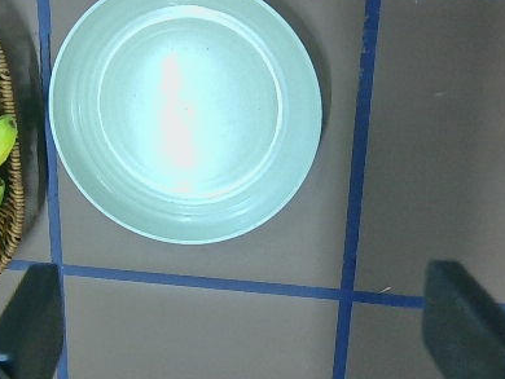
**What's the approach distance from the fingertips to the plate @ (185, 111), in centimetres? A rough figure will do. Return JSON.**
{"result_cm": 29}

**If you want to line up with the plate @ (185, 111), is it a left or a right move? Return JSON.**
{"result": "left"}

